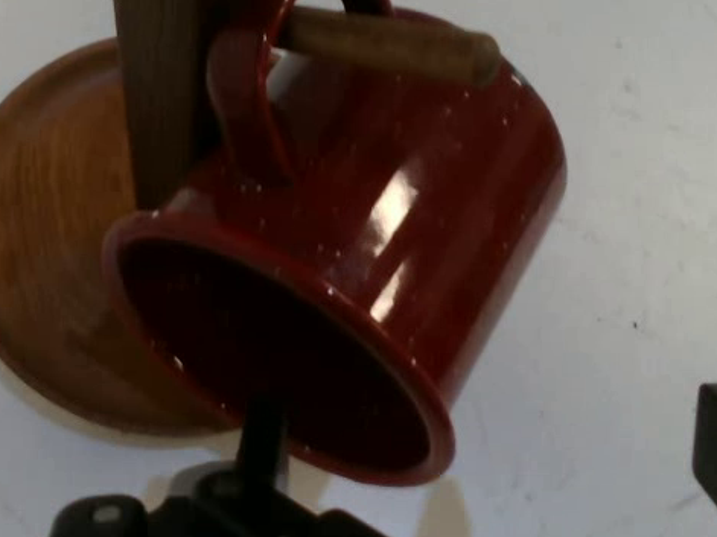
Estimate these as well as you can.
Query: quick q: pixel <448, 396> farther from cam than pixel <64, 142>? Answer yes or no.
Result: No
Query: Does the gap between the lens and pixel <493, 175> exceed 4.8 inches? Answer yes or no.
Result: Yes
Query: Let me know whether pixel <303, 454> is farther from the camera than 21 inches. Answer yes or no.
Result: No
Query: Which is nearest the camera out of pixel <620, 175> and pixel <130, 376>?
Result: That's pixel <130, 376>.
